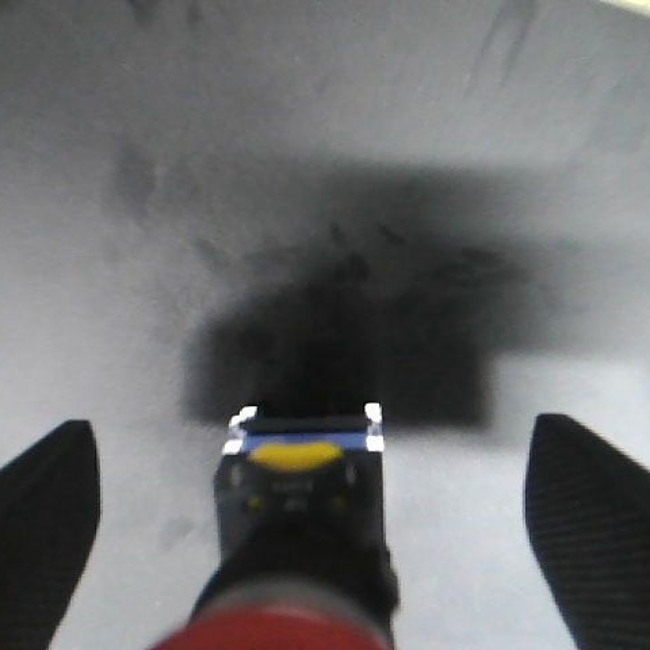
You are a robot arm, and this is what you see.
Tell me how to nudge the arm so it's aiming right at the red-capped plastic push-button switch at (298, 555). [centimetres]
Left 0.3 centimeters; down 0.5 centimeters.
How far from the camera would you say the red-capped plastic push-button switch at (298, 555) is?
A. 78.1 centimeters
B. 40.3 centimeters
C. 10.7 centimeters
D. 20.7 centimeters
C. 10.7 centimeters
